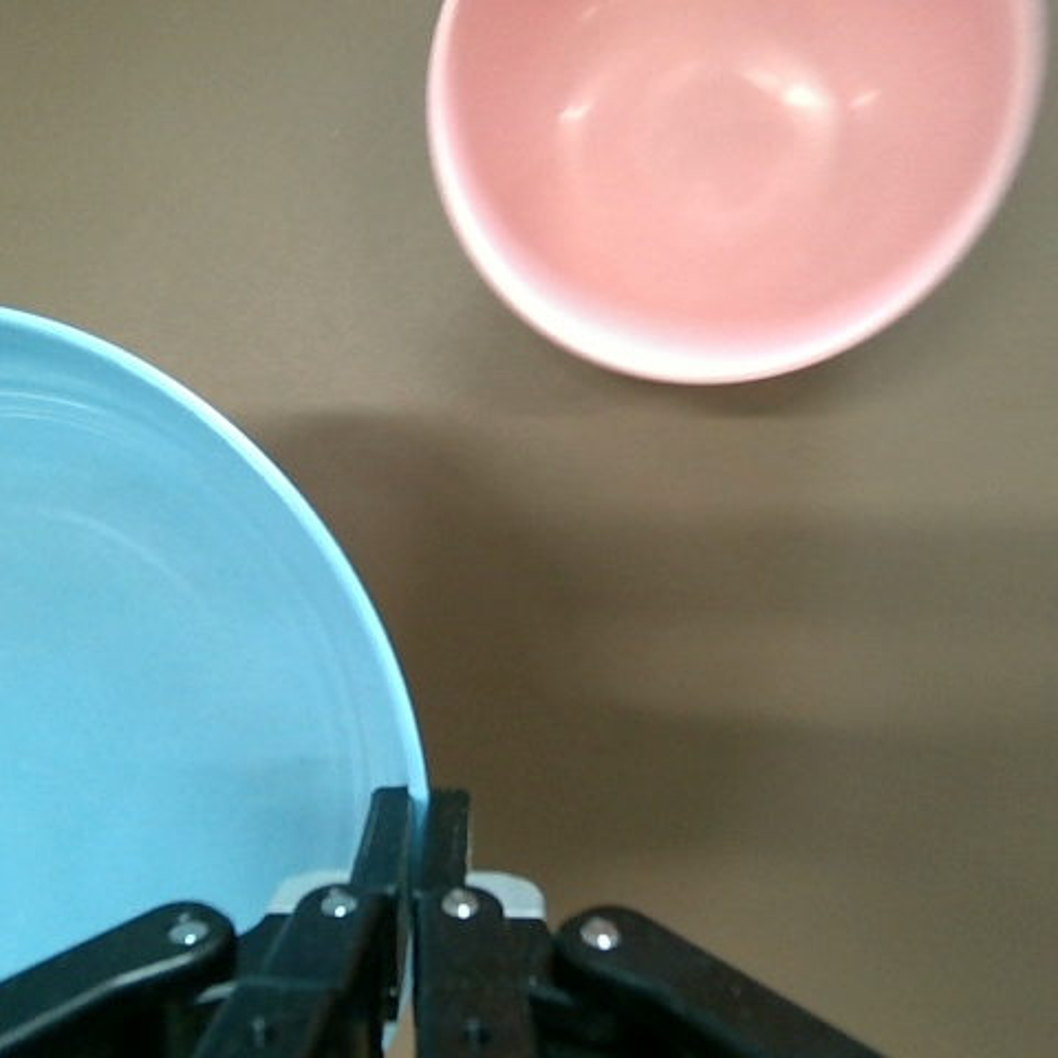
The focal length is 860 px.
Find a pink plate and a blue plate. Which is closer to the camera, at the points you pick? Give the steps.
Pink plate: pixel (708, 188), depth: about 23.8 cm
Blue plate: pixel (87, 684), depth: about 18.4 cm
Comparison: 18.4 < 23.8
Closer to the camera: blue plate
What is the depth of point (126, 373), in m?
0.156
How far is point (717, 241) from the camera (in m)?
0.236
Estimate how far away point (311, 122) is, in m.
0.262
